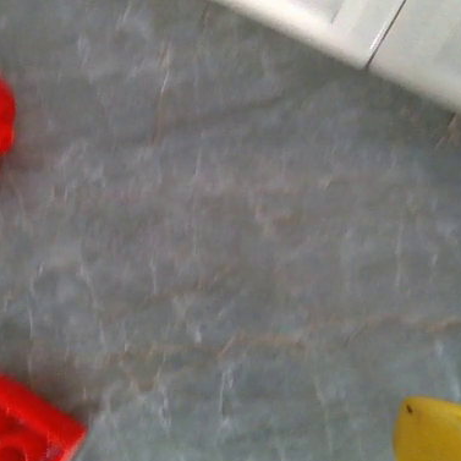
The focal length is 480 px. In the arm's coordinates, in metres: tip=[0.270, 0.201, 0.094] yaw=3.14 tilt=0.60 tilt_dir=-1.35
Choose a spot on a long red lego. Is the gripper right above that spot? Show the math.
Long red lego: at (20, 445)
Going straight down, the gripper lands at: (212, 367)
Offset right in the image ≈ -0.060 m
Offset up in the image ≈ -0.022 m
Image right, in the arm's axes = (cos(yaw), sin(yaw)) = (cos(3.14), sin(3.14)) = (-1.000, 0.002)
Image up, in the arm's axes = (-sin(yaw), cos(yaw)) = (-0.002, -1.000)
Move = offset right × image right + offset up × image up = -0.060 × (-1.000, 0.002) + (-0.022) × (-0.002, -1.000) = (0.060, 0.022) m
New position = tip + move = (0.270, 0.201) + (0.060, 0.022) = (0.330, 0.223) m
Distance to move = √(0.060² + 0.022²) = 0.064 m
Lined up (within 0.02 m)? 0.064 ≥ 0.02, so no
